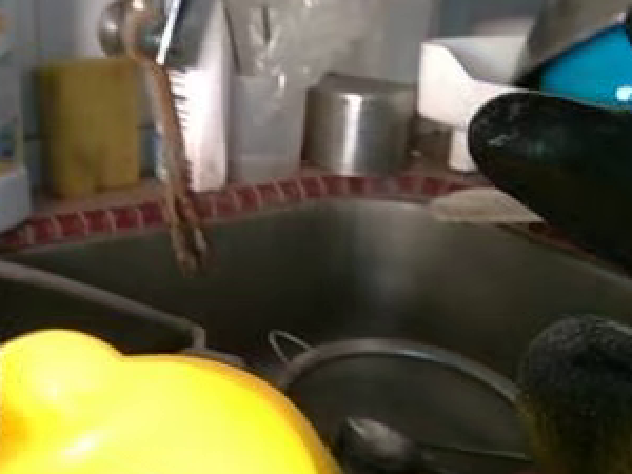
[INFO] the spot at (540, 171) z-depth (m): 0.171
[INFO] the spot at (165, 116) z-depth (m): 0.578
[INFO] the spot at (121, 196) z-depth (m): 0.582
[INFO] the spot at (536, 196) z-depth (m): 0.175
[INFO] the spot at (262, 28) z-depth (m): 0.577
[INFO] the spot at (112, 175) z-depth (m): 0.589
